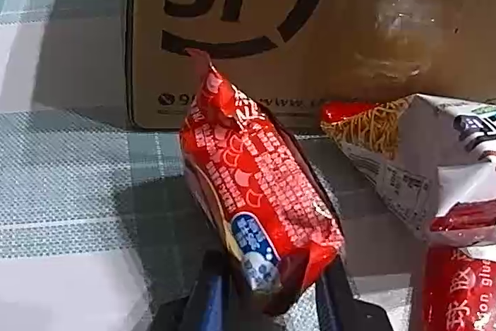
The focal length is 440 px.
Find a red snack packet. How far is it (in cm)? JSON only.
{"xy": [248, 172], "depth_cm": 11.3}
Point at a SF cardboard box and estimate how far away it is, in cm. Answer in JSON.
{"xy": [310, 3], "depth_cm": 14.3}
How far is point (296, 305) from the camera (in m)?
0.143
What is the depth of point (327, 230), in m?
0.109
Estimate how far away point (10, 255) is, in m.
0.129
